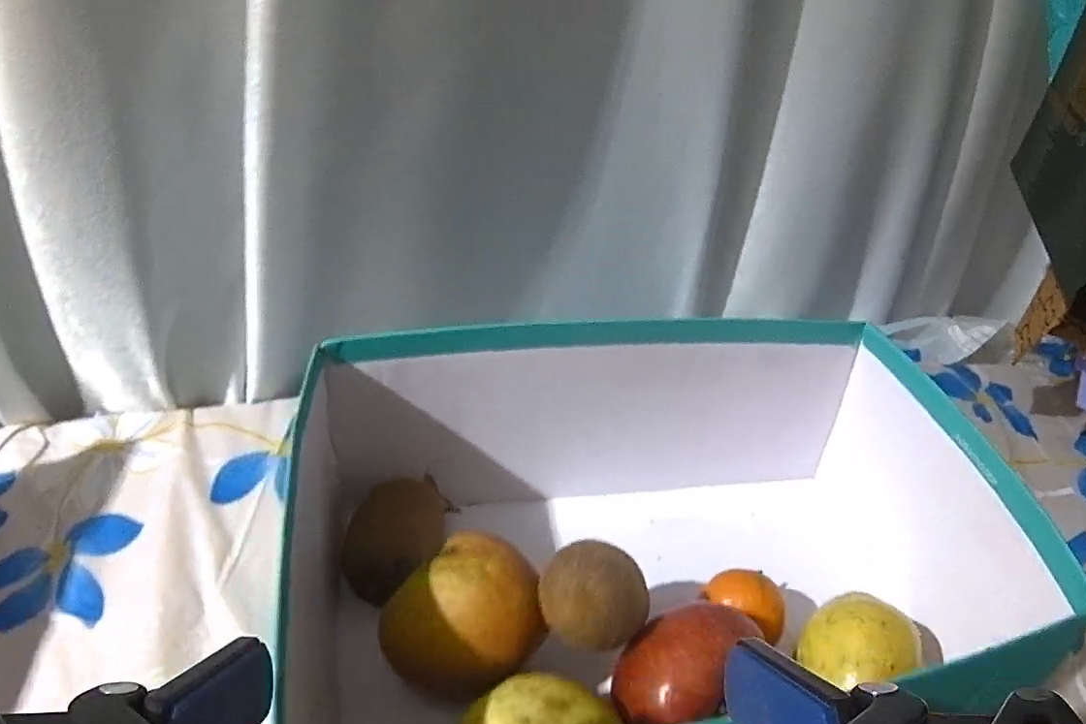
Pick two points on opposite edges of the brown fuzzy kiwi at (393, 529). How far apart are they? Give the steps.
Real span ≈ 6.4 cm
Edges: (344, 579), (437, 487)
Apparent span = √((437 − 344)² + (579 − 487)²) = 131 px
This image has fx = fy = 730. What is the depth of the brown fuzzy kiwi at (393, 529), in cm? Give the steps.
Distance from the camera = focal length × real span ÷ apparent span = 730 × 6.4 ÷ 131 = 35.7 cm
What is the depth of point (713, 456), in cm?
38.8
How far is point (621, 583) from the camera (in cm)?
26.0
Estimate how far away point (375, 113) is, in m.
0.360
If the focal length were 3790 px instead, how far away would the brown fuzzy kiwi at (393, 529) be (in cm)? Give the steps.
Distance from the camera = focal length × real span ÷ apparent span = 3790 × 6.4 ÷ 131 = 185.2 cm
